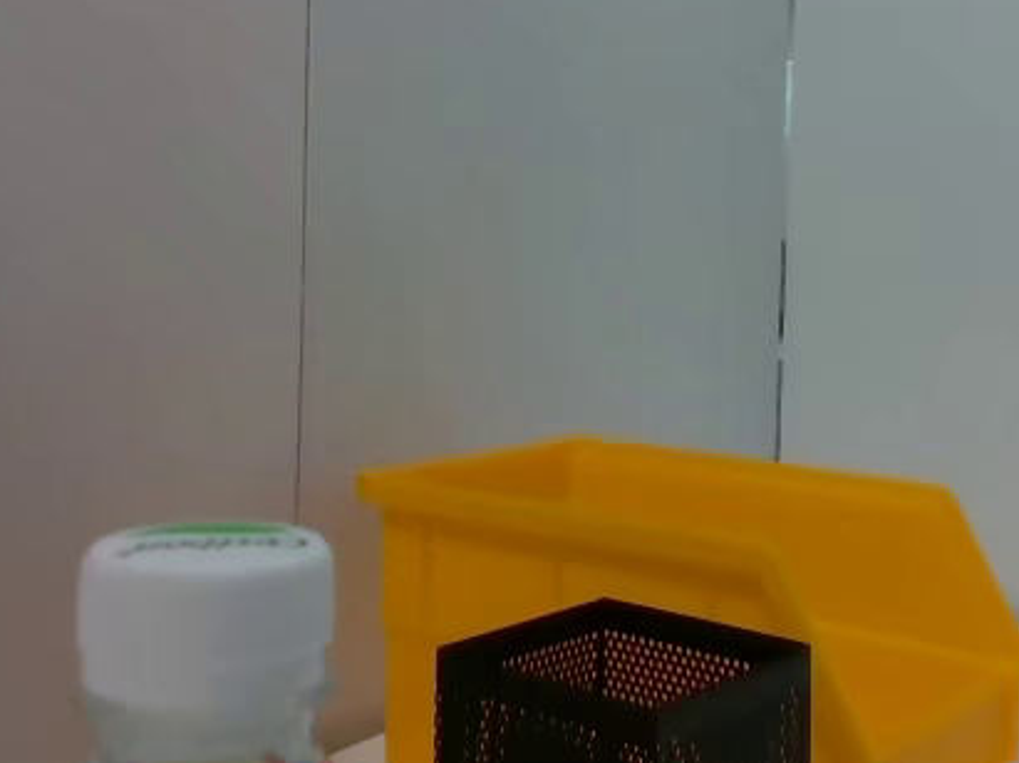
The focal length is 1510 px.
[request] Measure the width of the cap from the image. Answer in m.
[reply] 0.032
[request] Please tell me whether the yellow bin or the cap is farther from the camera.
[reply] yellow bin
